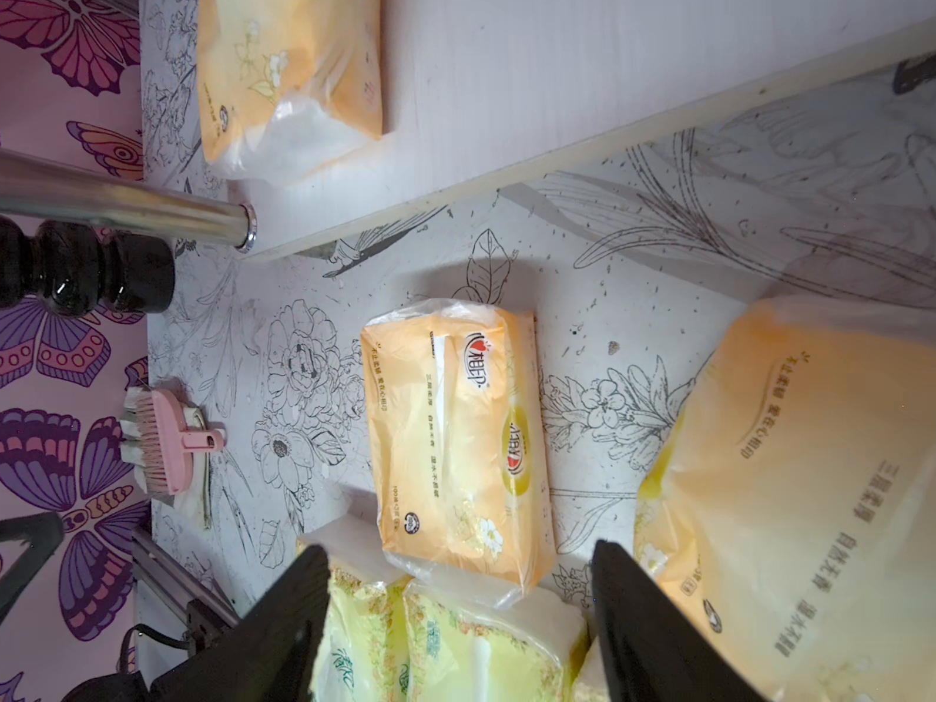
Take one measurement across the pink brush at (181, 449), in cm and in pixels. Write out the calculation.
Physical span: about 10.5 cm
Edge pixels: (167, 391), (190, 483)
Apparent span = sqrt((190 - 167)^2 + (483 - 391)^2) = 95 px
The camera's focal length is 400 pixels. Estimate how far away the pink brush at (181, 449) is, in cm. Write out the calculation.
Distance = focal length * physical span / apparent span = 400 * 10.5 / 95 = 44.2 cm
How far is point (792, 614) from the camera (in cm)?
12.0
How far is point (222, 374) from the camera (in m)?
0.43
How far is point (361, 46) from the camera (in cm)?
16.1
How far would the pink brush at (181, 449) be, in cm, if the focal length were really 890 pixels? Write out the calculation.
Distance = focal length * physical span / apparent span = 890 * 10.5 / 95 = 98.4 cm
